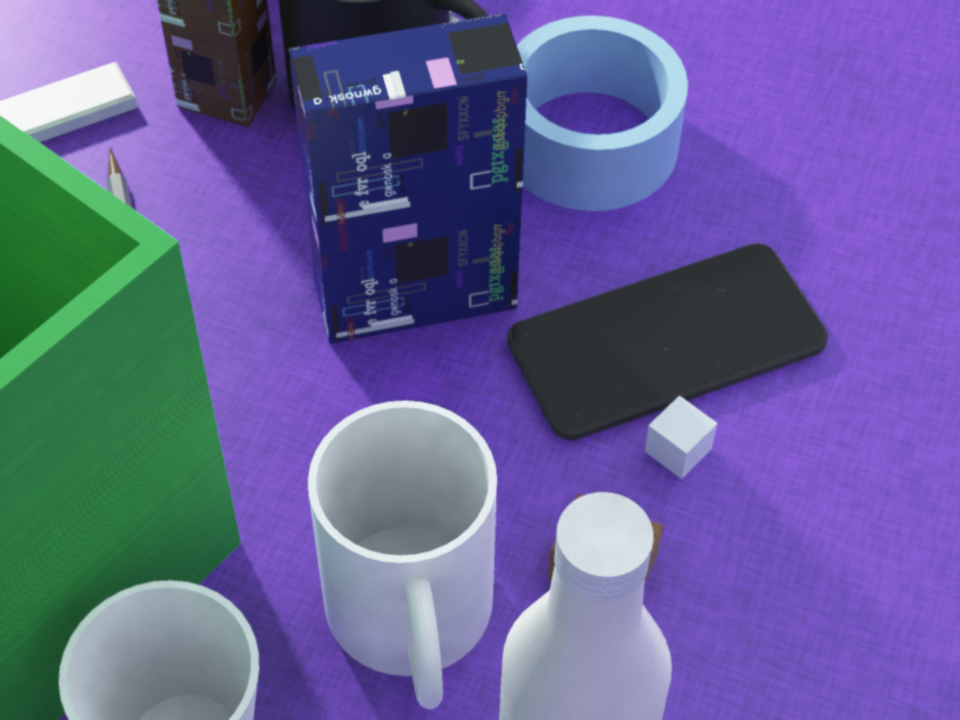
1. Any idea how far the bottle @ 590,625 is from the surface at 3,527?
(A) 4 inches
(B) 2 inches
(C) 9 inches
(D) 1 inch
C
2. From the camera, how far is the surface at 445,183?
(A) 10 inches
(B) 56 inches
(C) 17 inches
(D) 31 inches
D
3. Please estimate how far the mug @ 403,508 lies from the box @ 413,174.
6 inches
